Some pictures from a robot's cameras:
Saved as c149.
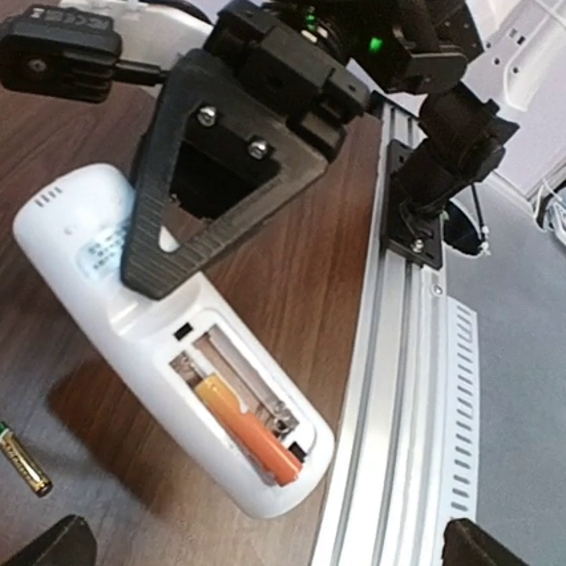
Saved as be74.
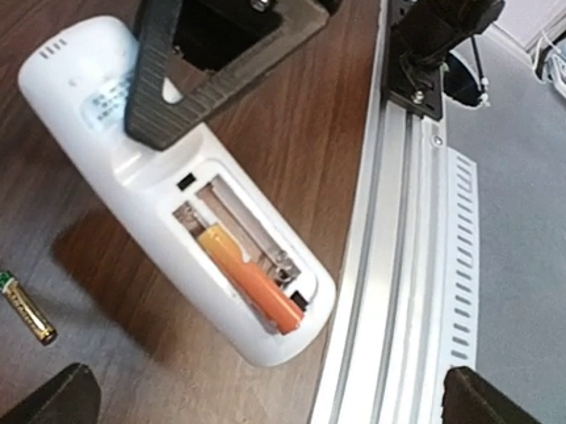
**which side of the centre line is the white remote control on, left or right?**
left

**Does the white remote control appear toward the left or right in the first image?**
left

